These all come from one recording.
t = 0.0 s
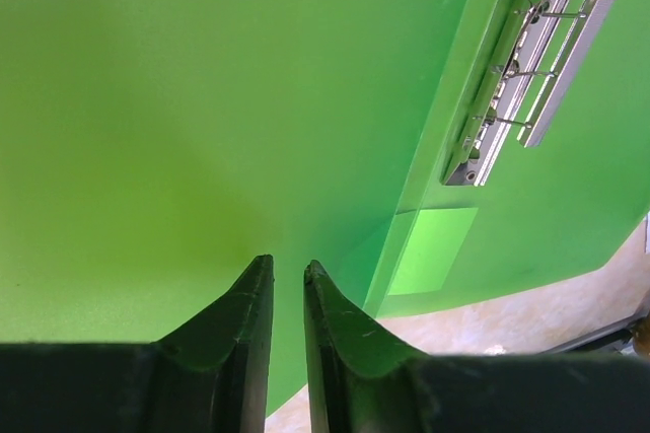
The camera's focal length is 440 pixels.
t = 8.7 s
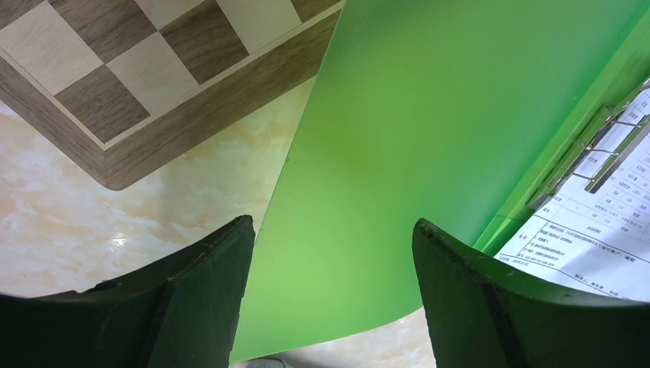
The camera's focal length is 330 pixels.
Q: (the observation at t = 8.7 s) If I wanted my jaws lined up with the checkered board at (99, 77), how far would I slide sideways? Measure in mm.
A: 113 mm left
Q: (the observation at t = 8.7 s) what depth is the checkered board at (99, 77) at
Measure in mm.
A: 160 mm
